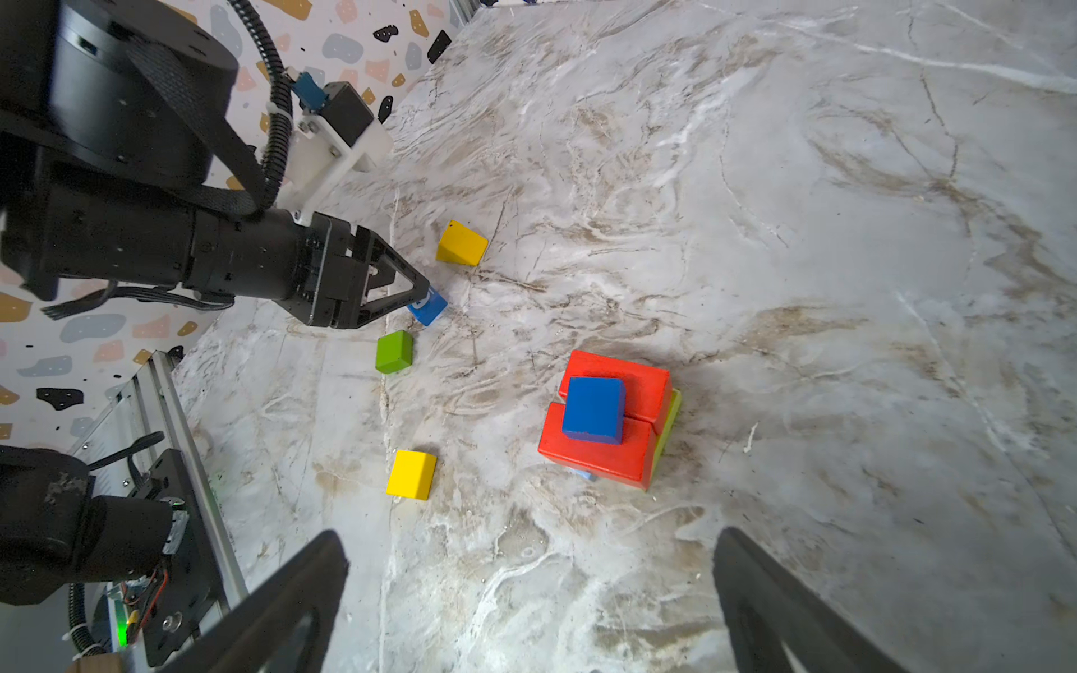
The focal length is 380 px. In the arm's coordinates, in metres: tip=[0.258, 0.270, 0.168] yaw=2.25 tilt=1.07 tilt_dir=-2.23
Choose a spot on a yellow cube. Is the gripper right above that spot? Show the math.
Yellow cube: at (413, 466)
Spot straight below the gripper: (631, 567)
Offset right in the image ≈ -0.150 m
Offset up in the image ≈ 0.063 m
Image right, in the arm's axes = (cos(yaw), sin(yaw)) = (cos(2.25), sin(2.25)) = (-0.628, 0.778)
Image up, in the arm's axes = (-sin(yaw), cos(yaw)) = (-0.778, -0.628)
Move = offset right × image right + offset up × image up = -0.150 × (-0.628, 0.778) + 0.063 × (-0.778, -0.628) = (0.045, -0.156) m
Goal = tip + move = (0.258, 0.270) + (0.045, -0.156) = (0.303, 0.114) m
Distance to move = √(0.045² + (-0.156)²) = 0.162 m
Lined up (within 0.02 m)? 0.162 ≥ 0.02, so no
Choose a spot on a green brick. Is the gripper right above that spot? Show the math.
Green brick: at (394, 344)
Spot straight below the gripper: (631, 567)
Offset right in the image ≈ -0.187 m
Offset up in the image ≈ 0.168 m
Image right, in the arm's axes = (cos(yaw), sin(yaw)) = (cos(2.25), sin(2.25)) = (-0.628, 0.778)
Image up, in the arm's axes = (-sin(yaw), cos(yaw)) = (-0.778, -0.628)
Move = offset right × image right + offset up × image up = -0.187 × (-0.628, 0.778) + 0.168 × (-0.778, -0.628) = (-0.013, -0.251) m
Goal = tip + move = (0.258, 0.270) + (-0.013, -0.251) = (0.245, 0.019) m
Distance to move = √((-0.013)² + (-0.251)²) = 0.251 m
Lined up (within 0.02 m)? 0.251 ≥ 0.02, so no
